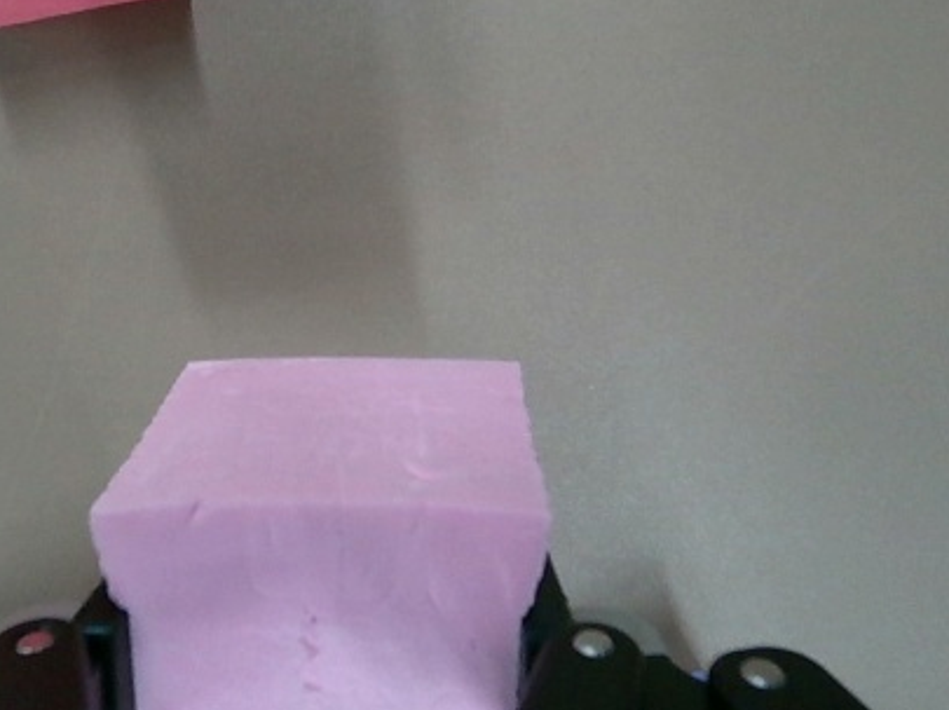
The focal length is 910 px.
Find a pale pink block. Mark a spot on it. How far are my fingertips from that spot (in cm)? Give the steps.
Where the fingertips would meet: pixel (341, 592), depth ≈ 16.4 cm
Pale pink block: pixel (322, 530), depth ≈ 11.9 cm
Forward = object depth - fingertip depth = 11.9 - 16.4 = -4.5 cm
Right of the fingertips ≈ 0.0 cm
Down from the fingertips ≈ -2.5 cm
Distance = sqrt(forward^2 + right^2 + down^2) = sqrt((-4.5)^2 + 0.0^2 + (-2.5)^2) = 5.1 cm
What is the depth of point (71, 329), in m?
0.288
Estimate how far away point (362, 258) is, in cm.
28.0
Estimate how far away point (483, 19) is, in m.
0.267
